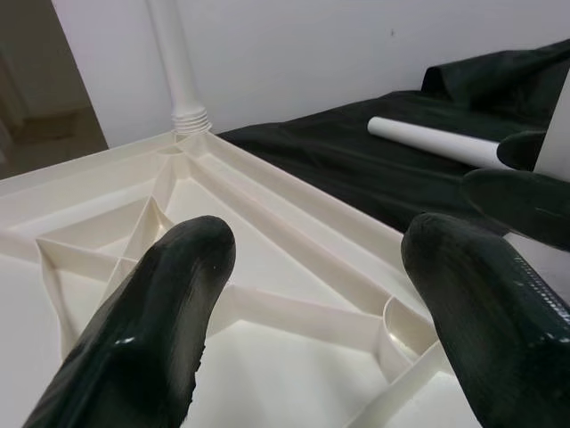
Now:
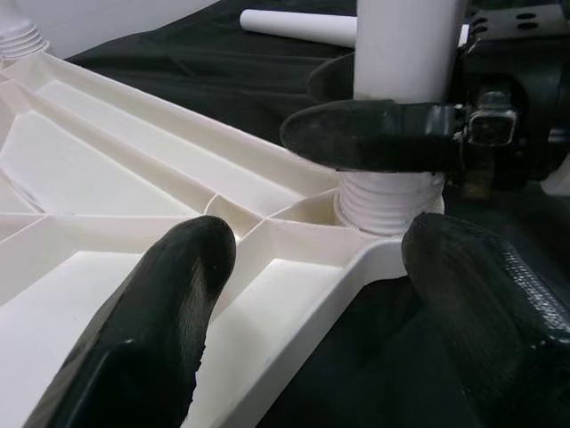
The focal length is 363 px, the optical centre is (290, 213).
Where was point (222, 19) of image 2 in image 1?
[348, 120]
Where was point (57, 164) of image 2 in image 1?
hidden
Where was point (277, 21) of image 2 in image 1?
[404, 132]
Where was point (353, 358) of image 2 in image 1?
out of view
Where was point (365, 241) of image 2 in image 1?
hidden
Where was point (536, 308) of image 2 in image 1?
on the gripper
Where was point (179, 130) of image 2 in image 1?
[315, 219]
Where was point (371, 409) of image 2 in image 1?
out of view
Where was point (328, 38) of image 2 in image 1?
[452, 154]
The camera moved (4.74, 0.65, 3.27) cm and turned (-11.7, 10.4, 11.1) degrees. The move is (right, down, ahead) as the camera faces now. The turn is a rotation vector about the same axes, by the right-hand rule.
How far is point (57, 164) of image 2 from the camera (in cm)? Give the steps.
Match in image 1: hidden, so can't triangulate
Depth by eye ≈ 29.9 cm
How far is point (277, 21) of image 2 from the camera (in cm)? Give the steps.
Match in image 1: (404, 132)
Lens distortion: small
Without the rotation = (404, 132) rotated by (11.7, -10.4, -11.1) degrees = (315, 39)
Parallax in x = 315 − 277 = 38 px
Pixels from centre = 315 − 290 = 25 px
Depth = (focal length × move right − pixels from centre × move ahead) ÷ parallax = (363 × 4.74 − 25 × 3.27) ÷ 38 = (1720.62 − 81.75) ÷ 38 = 1638.87 ÷ 38 = 43.1 cm
